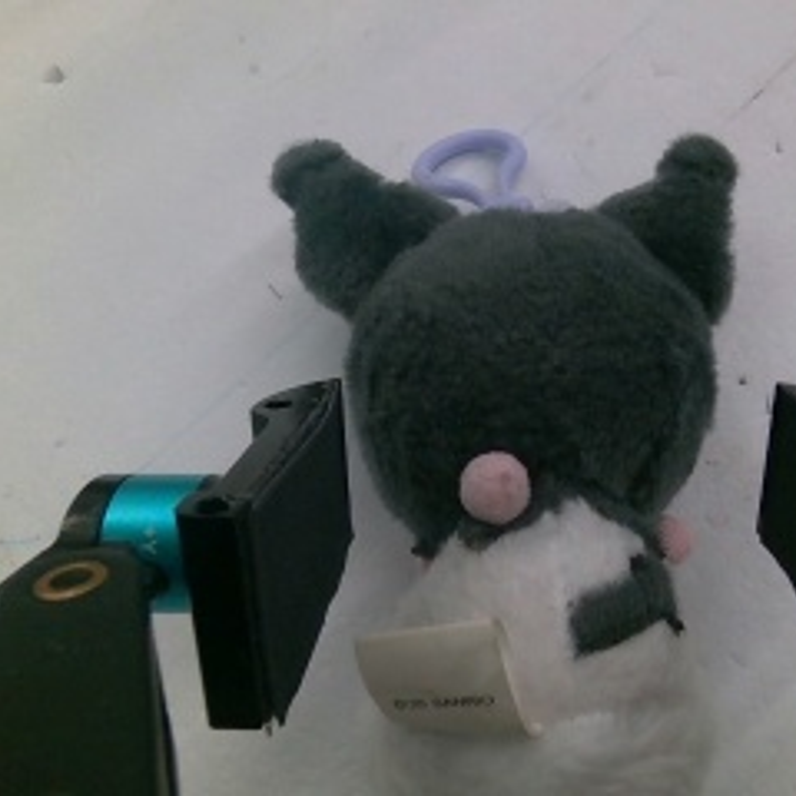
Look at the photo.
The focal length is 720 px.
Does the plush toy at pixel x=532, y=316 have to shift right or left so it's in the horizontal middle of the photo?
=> Left
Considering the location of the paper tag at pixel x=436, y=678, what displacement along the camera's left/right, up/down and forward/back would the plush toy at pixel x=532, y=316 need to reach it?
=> 13mm left / 44mm down / 24mm back
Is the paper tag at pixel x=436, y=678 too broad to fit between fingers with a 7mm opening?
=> Yes
